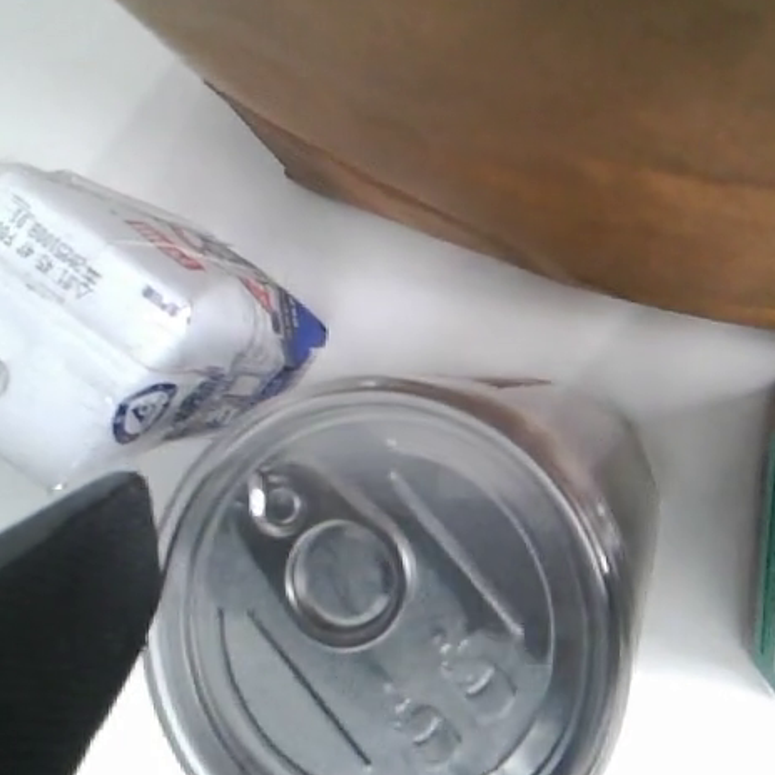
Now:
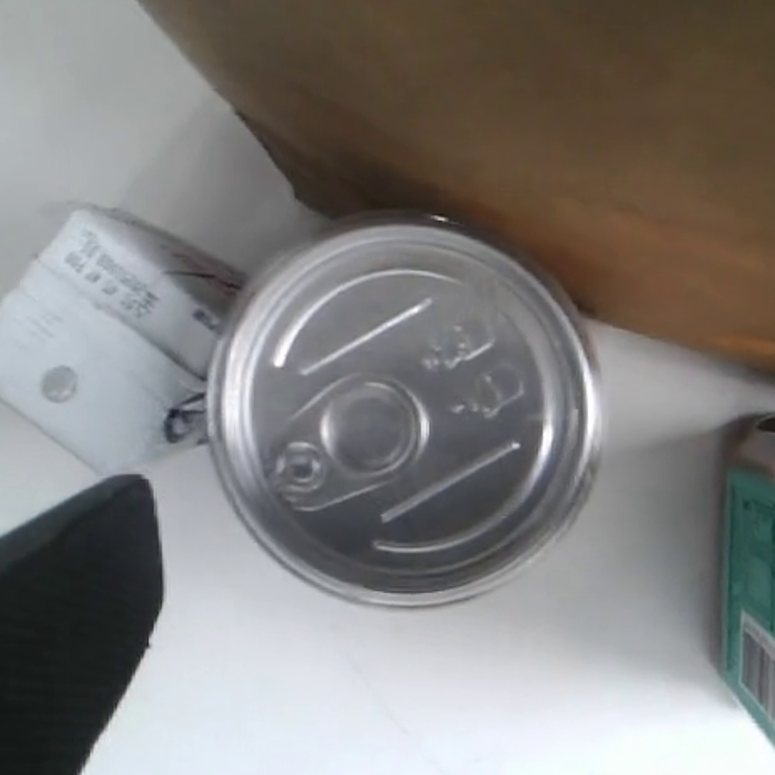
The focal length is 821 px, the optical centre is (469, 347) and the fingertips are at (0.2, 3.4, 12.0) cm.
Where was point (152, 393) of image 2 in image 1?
[96, 386]
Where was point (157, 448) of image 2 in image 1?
[106, 450]
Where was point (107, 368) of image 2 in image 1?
[43, 358]
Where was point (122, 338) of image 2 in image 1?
[59, 323]
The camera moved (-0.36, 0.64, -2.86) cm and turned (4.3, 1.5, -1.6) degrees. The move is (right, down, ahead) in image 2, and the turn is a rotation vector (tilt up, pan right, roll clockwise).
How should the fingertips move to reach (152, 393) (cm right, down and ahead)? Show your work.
Same point in image 1: (96, 386)
Lens distortion: small
Without the rotation = (96, 386) rotated by (-4.3, -1.5, 1.6) degrees = (66, 438)
Disparity in x = 66 - 152 = -86 px
Pixels from centre = 66 - 469 = -403 px
Depth = (focal length * move right - pixels from centre * move ahead) / disparity = (821 * (-0.36) - (-403) * (-2.86)) / (-86) = (-295.56 - 1152.58) / (-86) = -1448.14 / (-86) = 16.8 cm
Right of the camera = (x - centre x) * depth / focal length = (152 - 469) * 16.8 / 821 = -6.5 cm
Down from the camera = (y - centre y) * depth / focal length = (393 - 347) * 16.8 / 821 = 0.9 cm
Offset = (right, down, depth) - fingertips = (-6.5, 0.9, 16.8) - (0.2, 3.4, 12.0) = (-6.7, -2.5, 4.8) cm
Between the fingers? no
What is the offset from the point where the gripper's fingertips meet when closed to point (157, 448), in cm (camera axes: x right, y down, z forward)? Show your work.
Same point in image 1: (106, 450)
Lens distortion: small
Without the rotation = (106, 450) rotated by (-4.3, -1.5, 1.6) degrees = (72, 504)
Disparity in x = 72 - 157 = -85 px
Pixels from centre = 72 - 469 = -397 px
Depth = (focal length * move right - pixels from centre * move ahead) / disparity = (821 * (-0.36) - (-397) * (-2.86)) / (-85) = (-295.56 - 1135.42) / (-85) = -1430.98 / (-85) = 16.8 cm
Right of the camera = (x - centre x) * depth / focal length = (157 - 469) * 16.8 / 821 = -6.4 cm
Down from the camera = (y - centre y) * depth / focal length = (448 - 347) * 16.8 / 821 = 2.1 cm
Offset = (right, down, depth) - fingertips = (-6.4, 2.1, 16.8) - (0.2, 3.4, 12.0) = (-6.6, -1.3, 4.8) cm
Between the fingers? no
